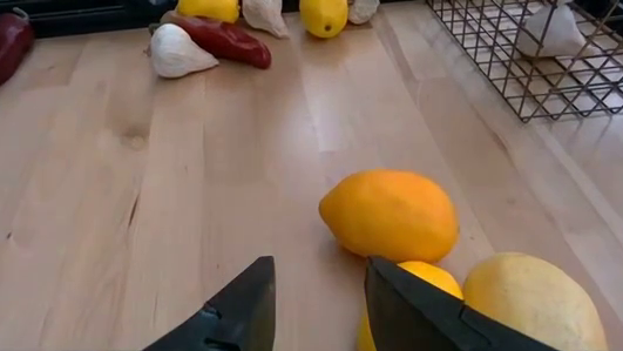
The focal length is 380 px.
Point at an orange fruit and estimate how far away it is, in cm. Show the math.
Pixel: (390, 215)
Edges: (319, 204), (457, 224)
Size in pixels = √((457 − 319)² + (224 − 204)²) = 139 px
True size ≈ 7.8 cm
Distance = focal length × true size / size in pixels = 380 × 7.8 / 139 = 21.3 cm
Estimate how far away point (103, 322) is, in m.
0.224
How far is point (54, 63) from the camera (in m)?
0.414
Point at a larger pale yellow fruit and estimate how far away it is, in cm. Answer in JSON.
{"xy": [534, 303], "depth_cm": 16.7}
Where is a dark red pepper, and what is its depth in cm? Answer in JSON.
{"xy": [219, 38], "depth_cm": 38.3}
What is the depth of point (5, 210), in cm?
28.3
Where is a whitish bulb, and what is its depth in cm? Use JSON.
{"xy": [176, 51], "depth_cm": 36.4}
